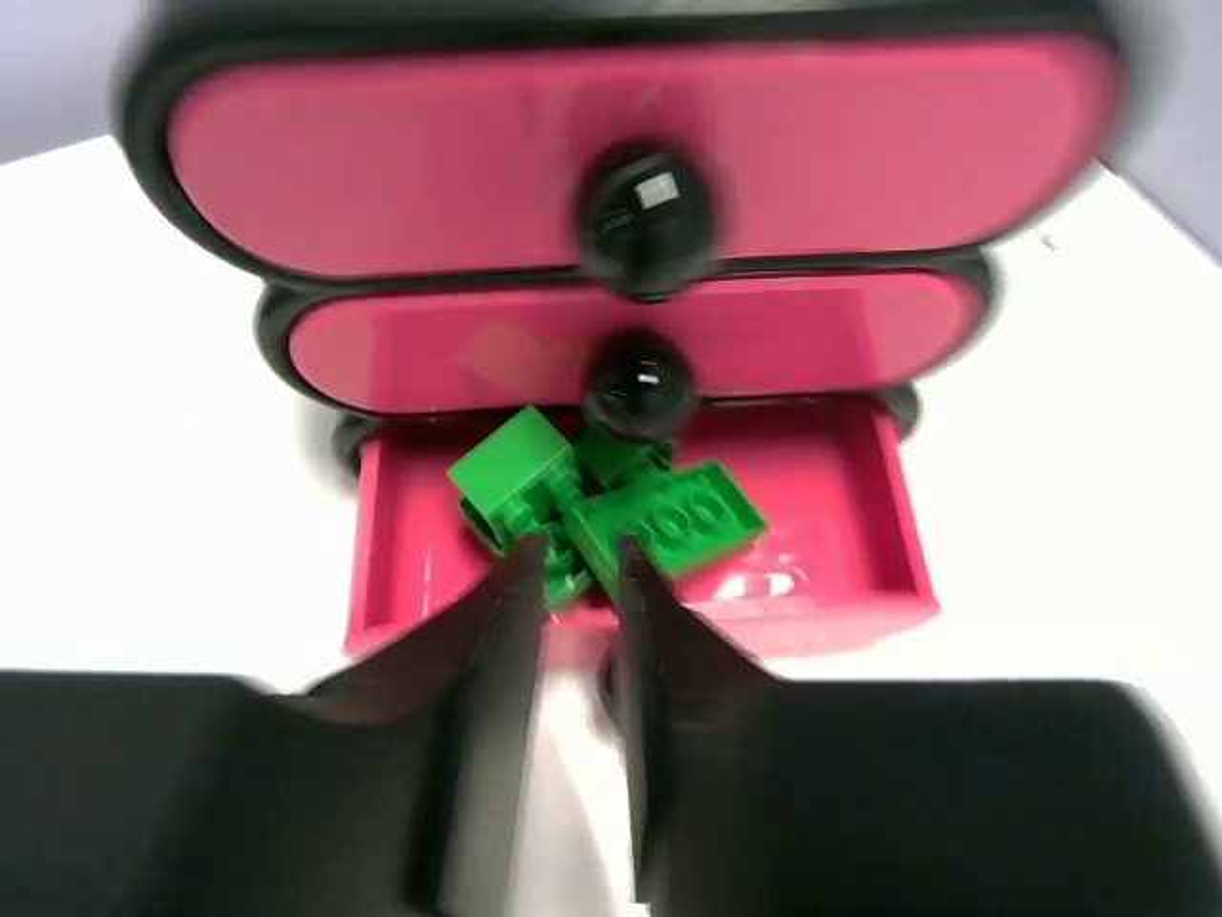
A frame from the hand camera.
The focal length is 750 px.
- lens-to-black round knob located at column 646, row 228 distance: 0.131 meters
- line length the green lego located at column 690, row 516 to the black round knob located at column 646, row 228: 0.116 meters
- width (the black round knob located at column 646, row 228): 0.025 meters
- camera-to-green lego located at column 690, row 516 distance: 0.231 meters
